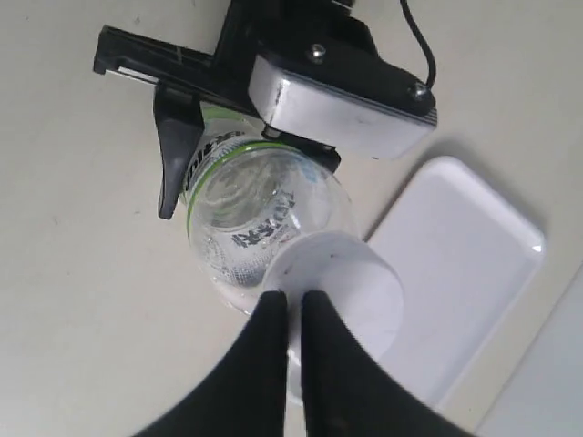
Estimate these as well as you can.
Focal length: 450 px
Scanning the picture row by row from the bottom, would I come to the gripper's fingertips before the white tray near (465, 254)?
Yes.
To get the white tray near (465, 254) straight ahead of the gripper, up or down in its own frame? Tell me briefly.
Move the gripper down.
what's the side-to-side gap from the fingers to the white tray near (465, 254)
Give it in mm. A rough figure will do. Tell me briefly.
Maybe 160 millimeters to the right.
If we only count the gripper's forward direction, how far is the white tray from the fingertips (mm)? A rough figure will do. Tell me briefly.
Looks like 263 millimeters.
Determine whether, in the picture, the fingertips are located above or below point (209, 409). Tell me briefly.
In the picture, the fingertips are above point (209, 409).
